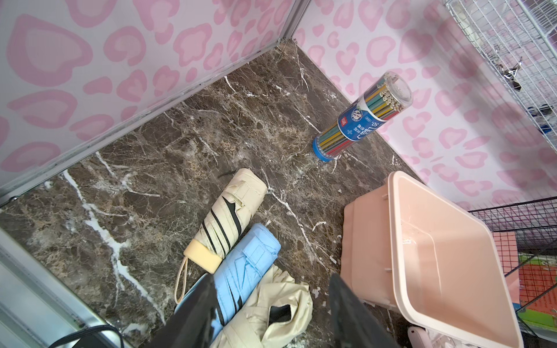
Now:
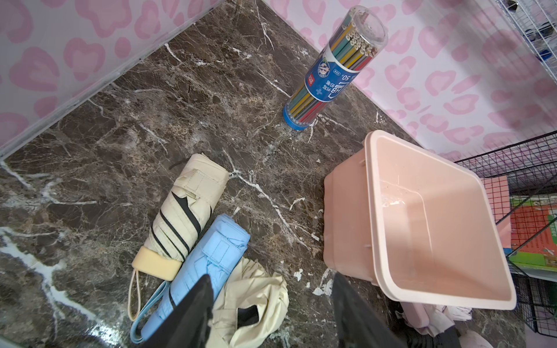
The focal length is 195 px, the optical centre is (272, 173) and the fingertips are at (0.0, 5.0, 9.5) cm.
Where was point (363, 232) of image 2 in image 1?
[383, 257]
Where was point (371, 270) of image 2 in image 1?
[390, 292]
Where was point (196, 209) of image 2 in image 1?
[240, 214]
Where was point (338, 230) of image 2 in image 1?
[356, 255]
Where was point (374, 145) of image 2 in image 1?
[396, 183]
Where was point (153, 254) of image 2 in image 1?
[202, 247]
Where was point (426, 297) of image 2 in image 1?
[439, 325]
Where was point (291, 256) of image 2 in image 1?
[311, 273]
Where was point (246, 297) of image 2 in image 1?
[278, 298]
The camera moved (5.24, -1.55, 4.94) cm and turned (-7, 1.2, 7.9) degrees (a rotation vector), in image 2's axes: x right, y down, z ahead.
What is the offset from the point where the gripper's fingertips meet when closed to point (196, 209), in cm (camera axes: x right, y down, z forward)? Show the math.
Same point in image 1: (240, 214)
Lens distortion: small
Without the rotation = (240, 214) rotated by (7, -1.2, -7.9) degrees = (241, 194)
Shift in x = 241 - 196 = 45 px
Pixels from centre = 241 - 272 = -31 px
Depth = (focal length * move right - pixels from centre * move ahead) / shift = (195 * 5.24 - (-31) * 4.94) / 45 = (1021.8 - (-153.14)) / 45 = 1174.94 / 45 = 26.1 cm
Right of the camera ~ -10.1 cm
Down from the camera ~ 4.5 cm
Offset = (right, down, depth) - fingertips = (-10.1, 4.5, 26.1) - (0.0, 5.0, 9.5) = (-10.1, -0.5, 16.6) cm
If I closed now, would that point be between the fingertips? no
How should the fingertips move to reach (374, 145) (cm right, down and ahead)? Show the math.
Same point in image 1: (396, 183)
Lens distortion: small
Without the rotation = (396, 183) rotated by (7, -1.2, -7.9) degrees = (390, 142)
Shift in x = 390 - 374 = 16 px
Pixels from centre = 390 - 272 = 118 px
Depth = (focal length * move right - pixels from centre * move ahead) / shift = (195 * 5.24 - 118 * 4.94) / 16 = (1021.8 - 582.92) / 16 = 438.88 / 16 = 27.4 cm
Right of the camera ~ 14.5 cm
Down from the camera ~ -3.6 cm
Offset = (right, down, depth) - fingertips = (14.5, -3.6, 27.4) - (0.0, 5.0, 9.5) = (14.5, -8.6, 17.9) cm
If I closed now, would that point be between the fingertips? no
